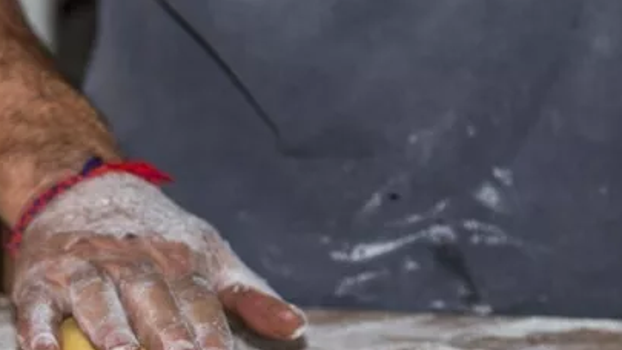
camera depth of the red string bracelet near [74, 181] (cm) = 110.9
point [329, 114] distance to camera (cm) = 117.2
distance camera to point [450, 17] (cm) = 115.7
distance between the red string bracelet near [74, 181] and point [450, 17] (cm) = 19.8
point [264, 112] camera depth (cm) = 118.3
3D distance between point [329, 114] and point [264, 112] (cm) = 3.4
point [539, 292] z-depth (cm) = 122.3
